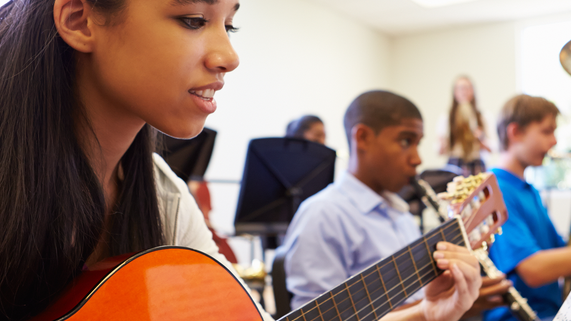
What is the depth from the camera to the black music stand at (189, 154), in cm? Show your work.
Edge pixels: (155, 147), (213, 147)
Actual span across the view: about 28.4 cm
Apparent span = 213 - 155 = 58 px
Focal length: about 620 px
Depth = focal length * actual span / apparent span = 620 * 28.4 / 58 = 303.6 cm
